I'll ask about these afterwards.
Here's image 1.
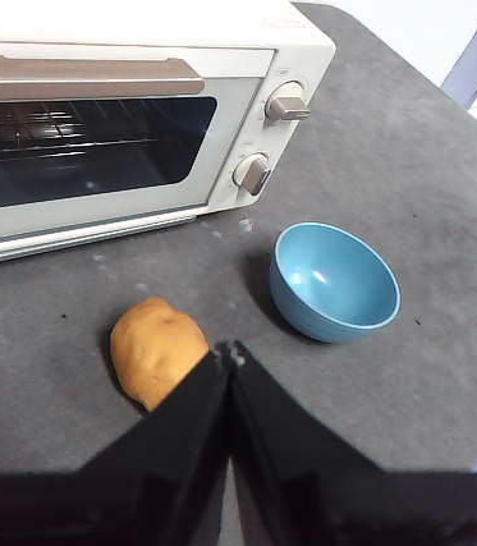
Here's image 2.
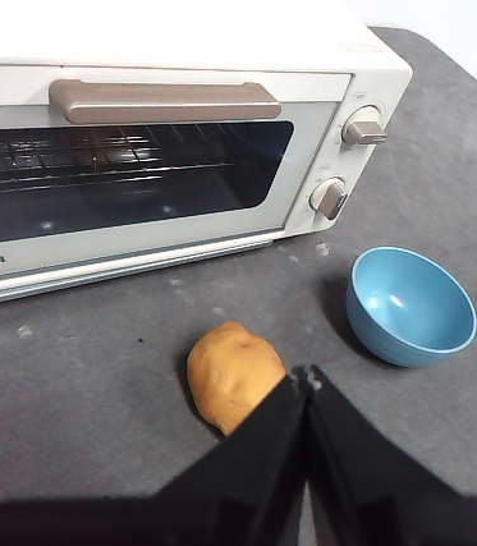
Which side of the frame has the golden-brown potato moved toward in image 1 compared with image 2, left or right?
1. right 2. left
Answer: 2
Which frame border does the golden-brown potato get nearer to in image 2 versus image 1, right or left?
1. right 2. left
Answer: 1
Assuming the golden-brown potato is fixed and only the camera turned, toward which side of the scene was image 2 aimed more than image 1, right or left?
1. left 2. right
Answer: 1
